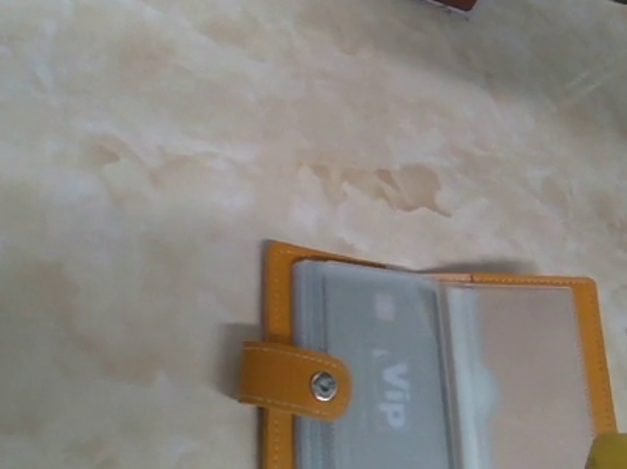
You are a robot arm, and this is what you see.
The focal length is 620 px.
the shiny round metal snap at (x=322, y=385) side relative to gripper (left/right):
right
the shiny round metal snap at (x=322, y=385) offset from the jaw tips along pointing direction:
92 mm
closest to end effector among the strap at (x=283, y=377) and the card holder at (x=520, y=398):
the strap
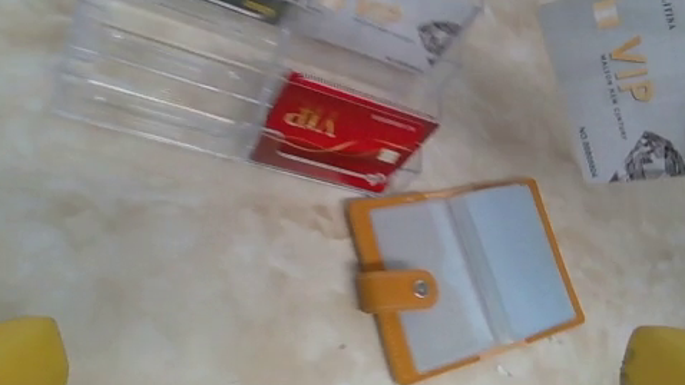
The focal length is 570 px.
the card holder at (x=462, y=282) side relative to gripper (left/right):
right
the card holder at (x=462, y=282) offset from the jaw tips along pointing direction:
196 mm
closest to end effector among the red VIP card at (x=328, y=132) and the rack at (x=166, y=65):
the red VIP card
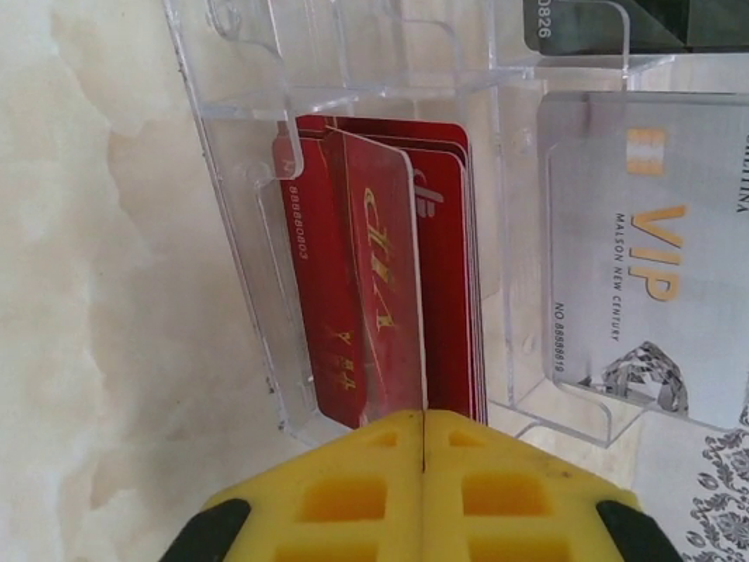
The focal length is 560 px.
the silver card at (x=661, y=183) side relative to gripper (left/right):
right
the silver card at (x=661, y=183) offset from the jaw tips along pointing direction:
51 mm
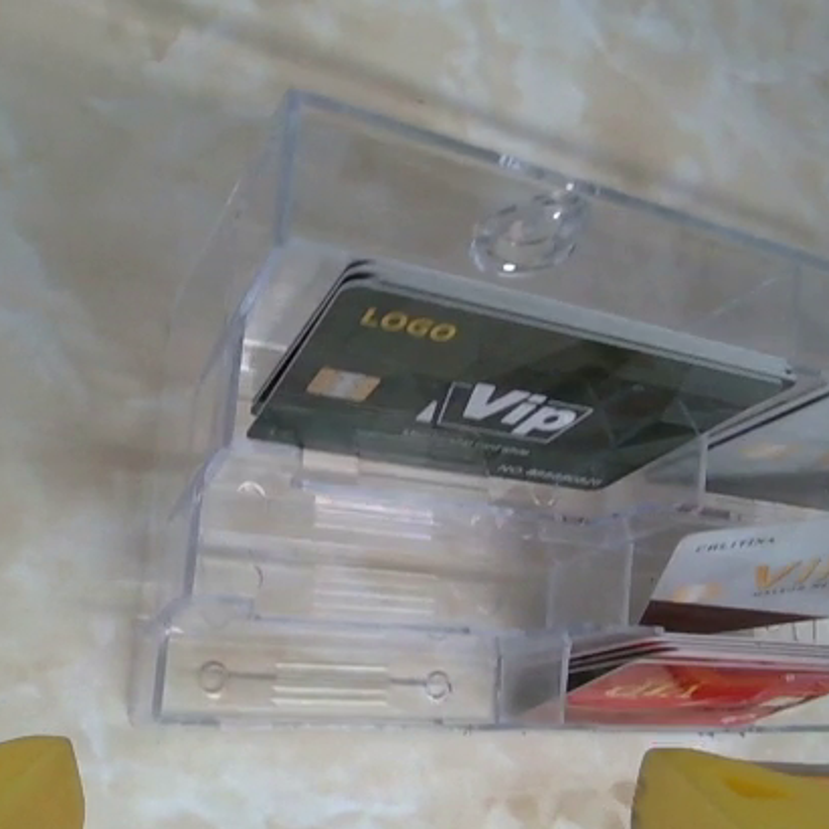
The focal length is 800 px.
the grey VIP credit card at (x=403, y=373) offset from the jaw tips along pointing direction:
63 mm
